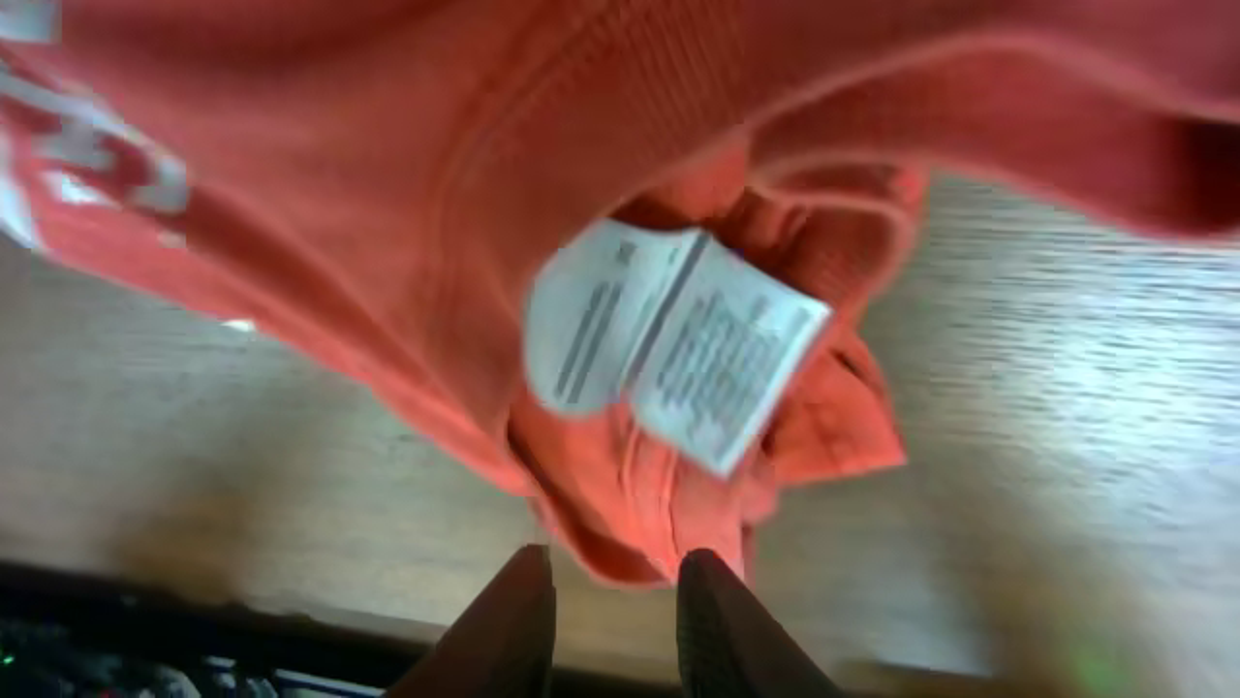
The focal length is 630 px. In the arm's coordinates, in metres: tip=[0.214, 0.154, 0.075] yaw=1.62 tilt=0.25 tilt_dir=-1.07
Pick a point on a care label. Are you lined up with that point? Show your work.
Care label: at (613, 330)
Going straight down, the gripper lands at: (667, 393)
Error right in the image ≈ -0.013 m
Error up in the image ≈ 0.013 m
Image right, in the arm's axes = (cos(yaw), sin(yaw)) = (cos(1.62), sin(1.62)) = (-0.049, 0.999)
Image up, in the arm's axes = (-sin(yaw), cos(yaw)) = (-0.999, -0.049)
Move = error right × image right + error up × image up = -0.013 × (-0.049, 0.999) + 0.013 × (-0.999, -0.049) = (-0.012, -0.014) m
New position = tip + move = (0.214, 0.154) + (-0.012, -0.014) = (0.202, 0.140) m
Length of the move = √((-0.012)² + (-0.014)²) = 0.018 m
Lined up (within 0.02 m)? 0.018 < 0.02, so yes
